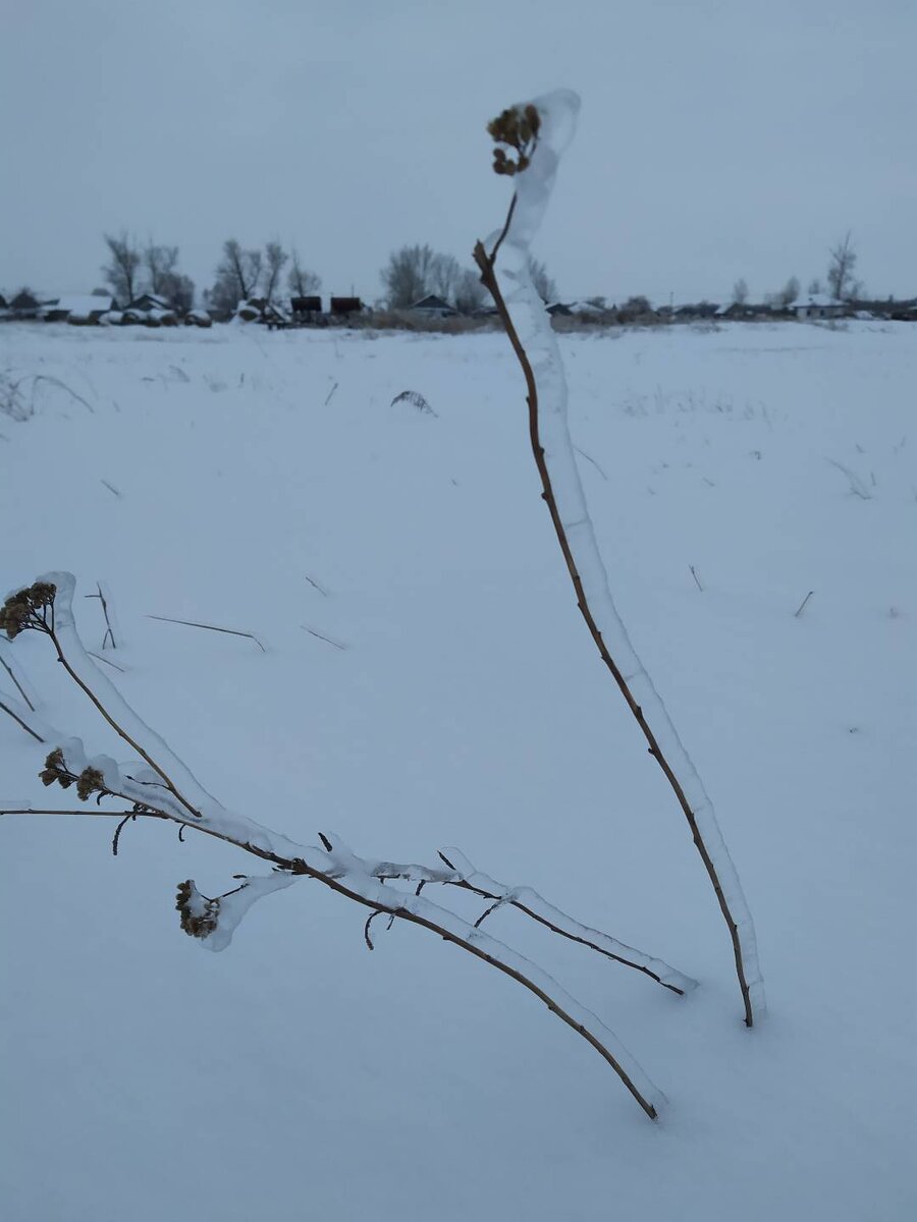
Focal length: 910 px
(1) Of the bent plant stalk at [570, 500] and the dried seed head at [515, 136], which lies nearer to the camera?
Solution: the dried seed head
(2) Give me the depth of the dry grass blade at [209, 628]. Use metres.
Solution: about 1.494 metres
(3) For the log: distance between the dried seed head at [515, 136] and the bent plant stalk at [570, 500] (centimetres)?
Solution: about 16.9 centimetres
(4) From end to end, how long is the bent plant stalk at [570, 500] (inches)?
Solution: about 17.9 inches
